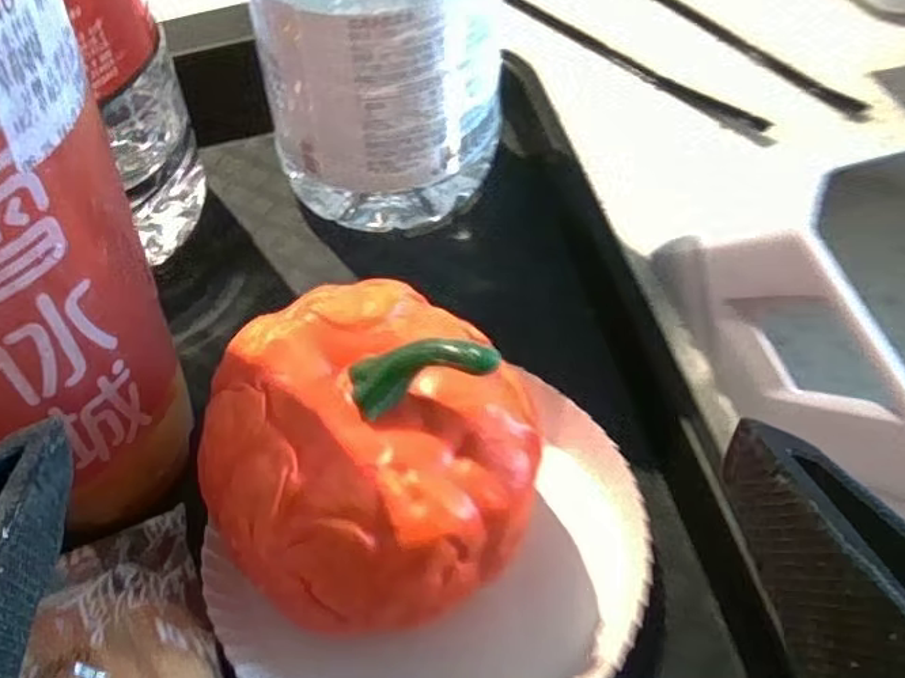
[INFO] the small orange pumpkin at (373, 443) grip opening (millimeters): 69
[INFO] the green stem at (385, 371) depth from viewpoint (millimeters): 169
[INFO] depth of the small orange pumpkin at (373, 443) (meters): 0.168
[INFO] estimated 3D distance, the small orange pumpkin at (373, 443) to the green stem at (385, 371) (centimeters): 1.4
